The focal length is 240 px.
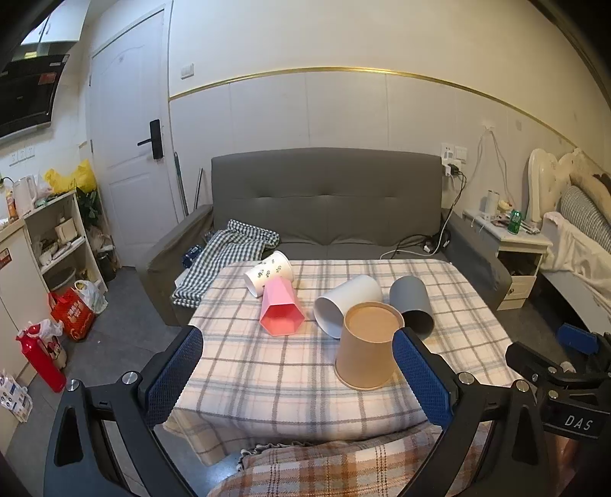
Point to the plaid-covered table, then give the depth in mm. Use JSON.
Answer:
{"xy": [439, 275], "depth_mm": 483}

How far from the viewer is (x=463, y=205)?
3.518 feet

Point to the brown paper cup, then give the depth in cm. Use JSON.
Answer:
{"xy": [366, 346], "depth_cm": 23.7}

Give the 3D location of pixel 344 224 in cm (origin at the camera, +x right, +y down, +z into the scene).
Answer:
(22.3, -17.3, 108.2)

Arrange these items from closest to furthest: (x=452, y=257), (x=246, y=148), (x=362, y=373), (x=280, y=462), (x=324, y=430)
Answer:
(x=280, y=462)
(x=324, y=430)
(x=362, y=373)
(x=452, y=257)
(x=246, y=148)

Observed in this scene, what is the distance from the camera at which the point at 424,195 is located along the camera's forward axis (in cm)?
97.3

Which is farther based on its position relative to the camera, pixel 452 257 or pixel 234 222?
pixel 234 222

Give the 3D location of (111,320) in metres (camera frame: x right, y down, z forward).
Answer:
(-1.157, 0.366, 1.098)

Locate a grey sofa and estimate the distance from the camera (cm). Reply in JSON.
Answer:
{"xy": [325, 191], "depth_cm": 104.8}

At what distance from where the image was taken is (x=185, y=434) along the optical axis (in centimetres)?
24.6

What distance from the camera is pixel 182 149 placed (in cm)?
114.0

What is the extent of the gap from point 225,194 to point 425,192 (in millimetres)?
986

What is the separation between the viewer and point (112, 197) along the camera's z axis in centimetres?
135.2

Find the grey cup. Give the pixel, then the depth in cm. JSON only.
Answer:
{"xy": [412, 306], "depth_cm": 30.3}

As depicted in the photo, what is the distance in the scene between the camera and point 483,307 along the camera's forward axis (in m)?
0.366

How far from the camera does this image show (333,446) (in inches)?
7.83

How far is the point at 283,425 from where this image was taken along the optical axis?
0.229 metres

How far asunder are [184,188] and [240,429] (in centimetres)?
135.2

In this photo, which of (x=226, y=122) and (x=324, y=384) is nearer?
(x=324, y=384)

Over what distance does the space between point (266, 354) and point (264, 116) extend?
1.117 metres

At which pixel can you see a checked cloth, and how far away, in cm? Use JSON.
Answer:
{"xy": [229, 252], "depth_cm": 94.6}

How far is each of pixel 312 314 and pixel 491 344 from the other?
33.6 cm
